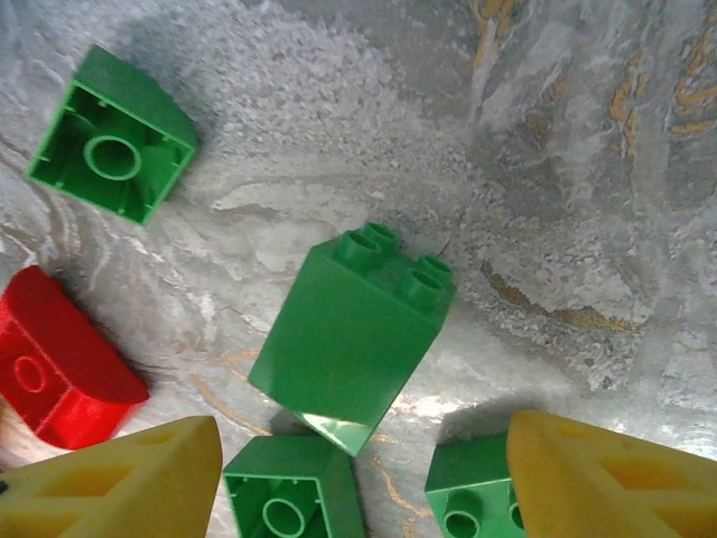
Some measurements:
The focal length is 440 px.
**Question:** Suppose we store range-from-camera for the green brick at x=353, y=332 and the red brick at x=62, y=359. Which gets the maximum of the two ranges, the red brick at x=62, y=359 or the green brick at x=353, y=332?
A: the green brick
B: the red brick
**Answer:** B

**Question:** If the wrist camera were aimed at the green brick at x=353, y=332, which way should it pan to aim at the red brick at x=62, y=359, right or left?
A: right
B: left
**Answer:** B

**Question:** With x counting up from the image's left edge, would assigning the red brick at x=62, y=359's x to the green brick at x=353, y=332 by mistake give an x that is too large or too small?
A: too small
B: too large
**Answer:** A

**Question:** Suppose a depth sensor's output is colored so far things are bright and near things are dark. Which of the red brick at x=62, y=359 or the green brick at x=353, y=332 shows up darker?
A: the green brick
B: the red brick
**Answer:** A

